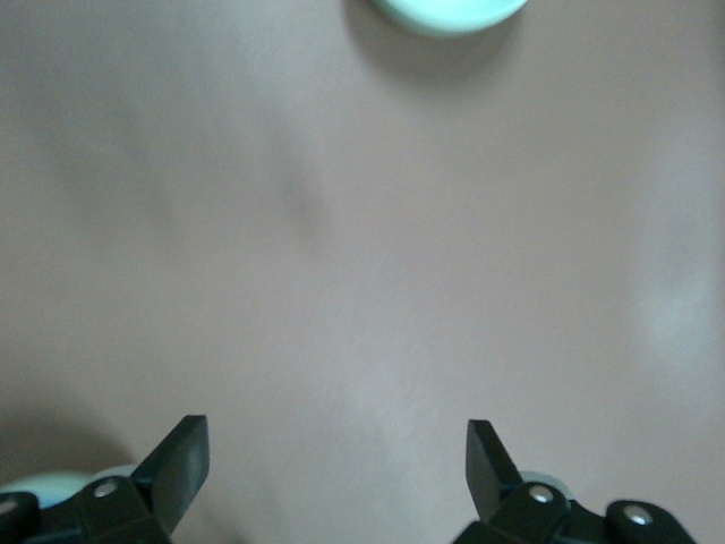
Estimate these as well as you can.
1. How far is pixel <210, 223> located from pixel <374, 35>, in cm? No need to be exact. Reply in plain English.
Between pixel <210, 223> and pixel <374, 35>, the distance is 17 cm.
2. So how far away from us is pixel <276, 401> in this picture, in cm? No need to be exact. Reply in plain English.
Measured from the camera, pixel <276, 401> is 32 cm away.
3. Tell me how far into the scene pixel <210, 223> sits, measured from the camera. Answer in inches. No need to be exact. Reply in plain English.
From the lens, pixel <210, 223> is about 12 in away.
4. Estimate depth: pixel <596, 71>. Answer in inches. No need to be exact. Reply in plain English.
The range from the camera to pixel <596, 71> is 13 in.
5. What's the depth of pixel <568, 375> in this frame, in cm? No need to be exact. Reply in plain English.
Pixel <568, 375> sits 37 cm from the camera.
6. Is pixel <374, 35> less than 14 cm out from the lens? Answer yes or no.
no
